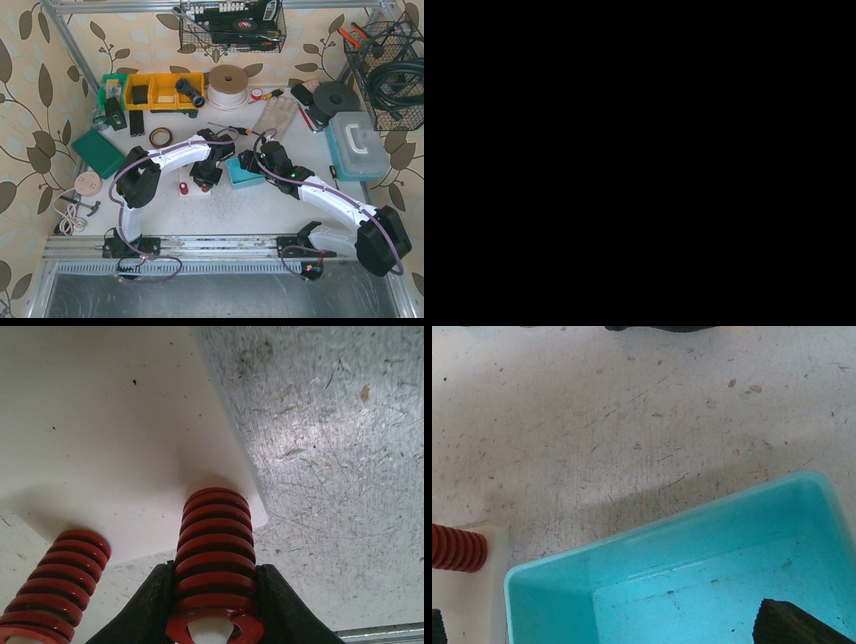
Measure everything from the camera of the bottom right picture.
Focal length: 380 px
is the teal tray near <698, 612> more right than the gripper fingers yes
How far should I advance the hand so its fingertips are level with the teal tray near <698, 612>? Around 8 cm to go.
